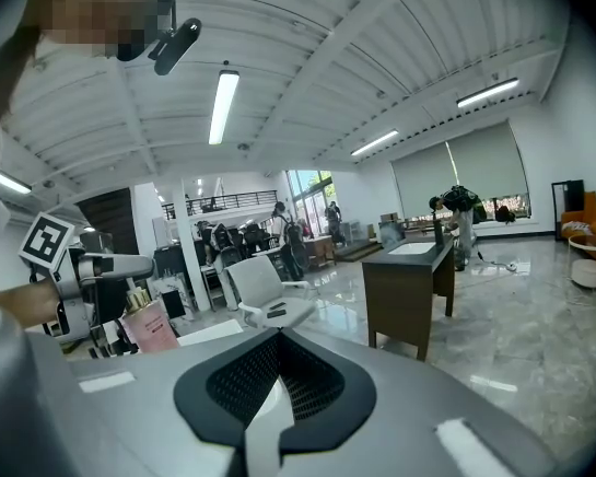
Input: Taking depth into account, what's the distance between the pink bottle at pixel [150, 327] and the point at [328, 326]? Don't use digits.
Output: One hundred seventy-one centimetres.
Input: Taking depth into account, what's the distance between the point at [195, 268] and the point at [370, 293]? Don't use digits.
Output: Two hundred seventy-six centimetres.
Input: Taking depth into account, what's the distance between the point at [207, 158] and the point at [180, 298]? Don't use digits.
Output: Two hundred sixty-two centimetres.
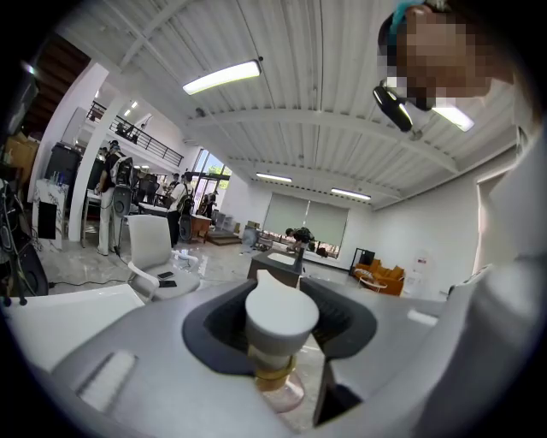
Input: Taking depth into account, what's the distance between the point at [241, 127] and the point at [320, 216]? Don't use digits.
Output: Three hundred fifty-five centimetres.
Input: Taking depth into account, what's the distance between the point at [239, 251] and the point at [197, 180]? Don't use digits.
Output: Three hundred forty-five centimetres.
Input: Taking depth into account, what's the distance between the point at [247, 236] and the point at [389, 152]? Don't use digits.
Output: Four hundred eighty-one centimetres.
